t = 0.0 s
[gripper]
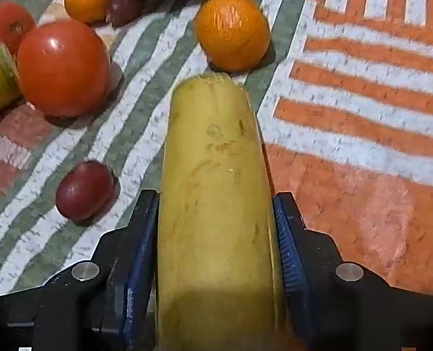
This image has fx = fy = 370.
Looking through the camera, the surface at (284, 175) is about fourteen centimetres away.
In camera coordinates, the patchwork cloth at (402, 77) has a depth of fifteen centimetres.
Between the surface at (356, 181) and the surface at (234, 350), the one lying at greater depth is the surface at (356, 181).
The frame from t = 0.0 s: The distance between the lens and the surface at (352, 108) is fifteen centimetres.
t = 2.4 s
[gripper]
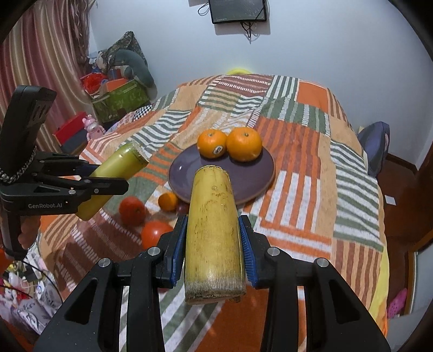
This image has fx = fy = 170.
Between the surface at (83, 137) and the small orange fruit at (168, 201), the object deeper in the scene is the surface at (83, 137).
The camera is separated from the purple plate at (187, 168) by thirty-two centimetres.
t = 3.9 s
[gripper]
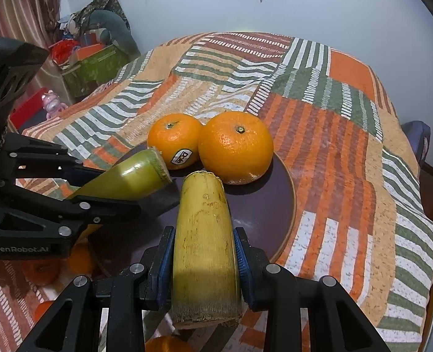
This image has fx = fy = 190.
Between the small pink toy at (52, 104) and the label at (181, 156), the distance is ninety-two centimetres.
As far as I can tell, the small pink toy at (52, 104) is sixty-one centimetres from the camera.
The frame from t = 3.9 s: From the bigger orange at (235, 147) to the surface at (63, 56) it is one hundred seventy-one centimetres.
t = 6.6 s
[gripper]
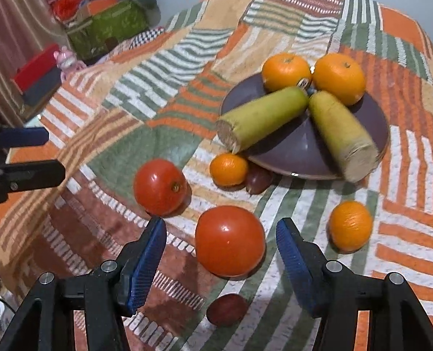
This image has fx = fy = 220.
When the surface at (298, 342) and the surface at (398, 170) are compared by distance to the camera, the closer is the surface at (298, 342).
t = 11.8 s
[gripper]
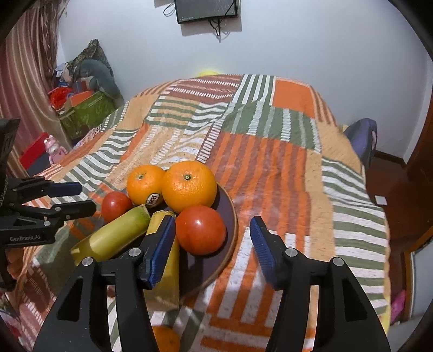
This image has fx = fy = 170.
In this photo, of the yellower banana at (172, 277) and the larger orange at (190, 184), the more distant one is the larger orange.
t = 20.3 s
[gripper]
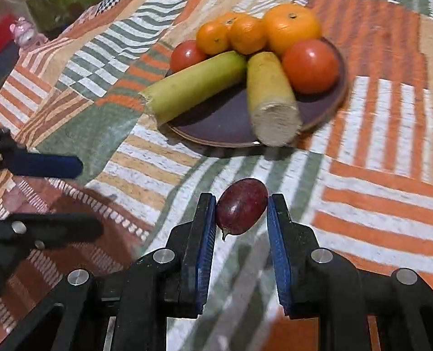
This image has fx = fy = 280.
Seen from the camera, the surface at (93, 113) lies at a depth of thirty-two centimetres.
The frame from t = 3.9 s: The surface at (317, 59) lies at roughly thirty-two centimetres from the camera.
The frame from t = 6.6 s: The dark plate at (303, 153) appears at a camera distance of twenty centimetres.
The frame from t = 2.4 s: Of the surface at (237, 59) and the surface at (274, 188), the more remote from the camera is the surface at (237, 59).
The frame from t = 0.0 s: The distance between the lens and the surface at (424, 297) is seven centimetres.
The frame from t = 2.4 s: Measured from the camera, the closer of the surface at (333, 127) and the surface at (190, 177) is the surface at (190, 177).
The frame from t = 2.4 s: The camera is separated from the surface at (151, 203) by twenty-eight centimetres.
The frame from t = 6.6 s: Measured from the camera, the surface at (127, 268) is seven centimetres away.
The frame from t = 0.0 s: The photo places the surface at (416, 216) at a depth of thirteen centimetres.
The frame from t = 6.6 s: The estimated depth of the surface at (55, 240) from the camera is seventeen centimetres.
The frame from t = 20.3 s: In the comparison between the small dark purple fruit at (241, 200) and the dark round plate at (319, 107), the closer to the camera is the small dark purple fruit.
